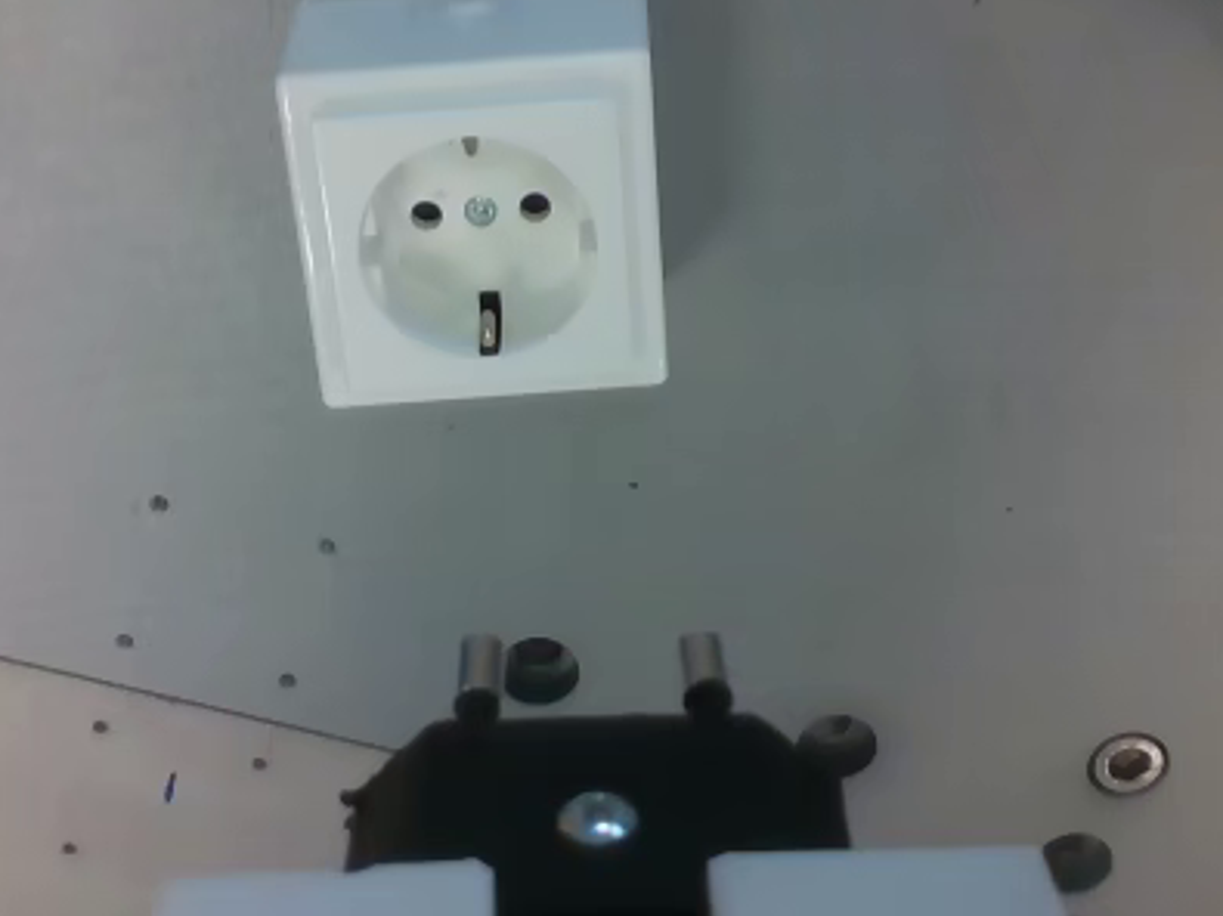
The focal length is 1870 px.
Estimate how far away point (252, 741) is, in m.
0.421
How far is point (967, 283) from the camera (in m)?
0.368
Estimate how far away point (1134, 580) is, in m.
0.400
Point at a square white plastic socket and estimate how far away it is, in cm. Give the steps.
Position in the image: (469, 122)
Endpoints: (296, 203), (654, 178)
Apparent size = √((654 − 296)² + (203 − 178)²) = 359 px
Actual size ≈ 5.9 cm
Depth = focal length × actual size ÷ apparent size = 1870 × 5.9 ÷ 359 = 30.7 cm
